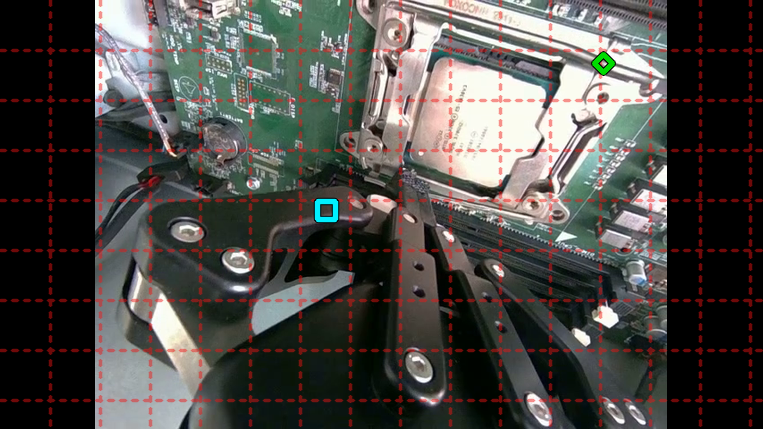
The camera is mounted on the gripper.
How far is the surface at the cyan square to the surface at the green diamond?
3.8 inches.
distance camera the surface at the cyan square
4.0 inches.
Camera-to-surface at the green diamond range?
4.2 inches.
